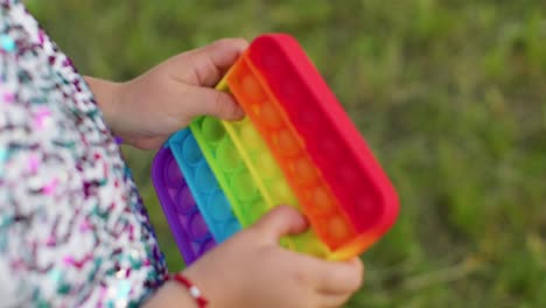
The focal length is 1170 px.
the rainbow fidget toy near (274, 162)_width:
12.3 cm.
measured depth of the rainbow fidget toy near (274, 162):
64.1 cm.
